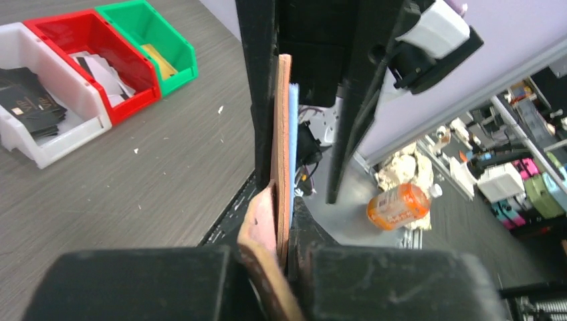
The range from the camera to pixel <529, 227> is 3840 millimetres.
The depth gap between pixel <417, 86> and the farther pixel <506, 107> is 332 millimetres.
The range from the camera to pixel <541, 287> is 2612 millimetres.
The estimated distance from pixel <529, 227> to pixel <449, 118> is 4285 millimetres.
